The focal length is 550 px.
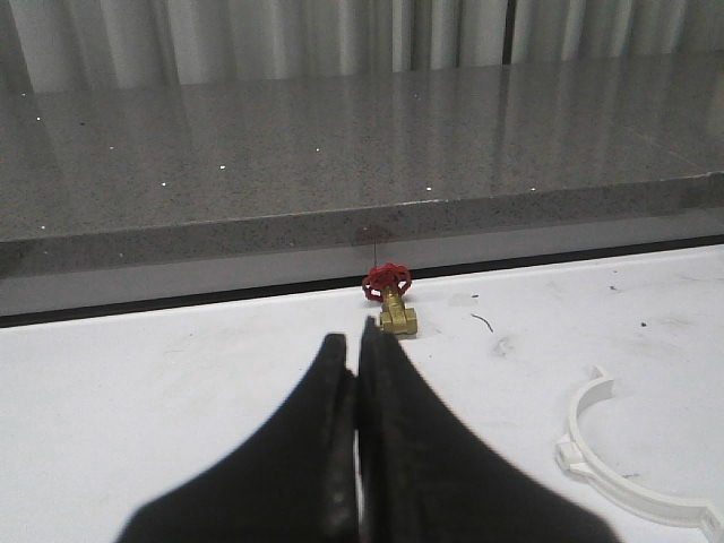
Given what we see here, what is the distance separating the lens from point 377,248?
23.75 inches

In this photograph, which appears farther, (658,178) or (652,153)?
(652,153)

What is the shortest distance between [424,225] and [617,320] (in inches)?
8.36

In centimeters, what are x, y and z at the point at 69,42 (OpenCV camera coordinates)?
(-54.5, -37.9, 103.9)

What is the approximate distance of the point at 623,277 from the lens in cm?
61.9

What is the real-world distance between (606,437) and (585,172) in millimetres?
321

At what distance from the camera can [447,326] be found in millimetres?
550

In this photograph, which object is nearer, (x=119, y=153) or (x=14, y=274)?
(x=14, y=274)

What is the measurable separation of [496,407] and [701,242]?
396mm

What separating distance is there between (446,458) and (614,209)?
24.07 inches

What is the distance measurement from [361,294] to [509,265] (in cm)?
18.0

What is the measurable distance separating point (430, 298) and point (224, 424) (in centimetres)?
25.1

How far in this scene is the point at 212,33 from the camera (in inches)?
41.52

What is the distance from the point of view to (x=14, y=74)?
3.436 feet

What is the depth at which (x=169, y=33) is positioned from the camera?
3.429 feet

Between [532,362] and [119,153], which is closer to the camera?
[532,362]

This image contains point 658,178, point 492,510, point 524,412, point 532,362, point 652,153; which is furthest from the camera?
point 652,153

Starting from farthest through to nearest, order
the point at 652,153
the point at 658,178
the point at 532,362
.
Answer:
the point at 652,153 → the point at 658,178 → the point at 532,362

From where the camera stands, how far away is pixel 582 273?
631 mm

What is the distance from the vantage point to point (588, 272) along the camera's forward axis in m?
0.63

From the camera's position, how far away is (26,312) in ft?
1.88

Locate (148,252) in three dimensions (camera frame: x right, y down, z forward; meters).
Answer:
(-0.215, 0.006, 0.560)

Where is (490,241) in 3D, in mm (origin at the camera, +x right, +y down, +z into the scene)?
(143, -6, 624)
